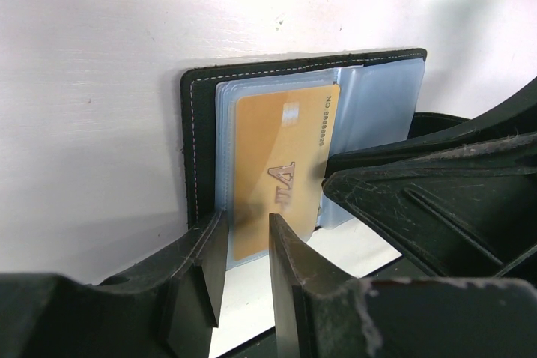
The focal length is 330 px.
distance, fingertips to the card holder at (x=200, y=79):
0.064 m.
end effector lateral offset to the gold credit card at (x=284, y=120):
Right by 0.016 m.
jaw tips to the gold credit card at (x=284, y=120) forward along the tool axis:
0.029 m.
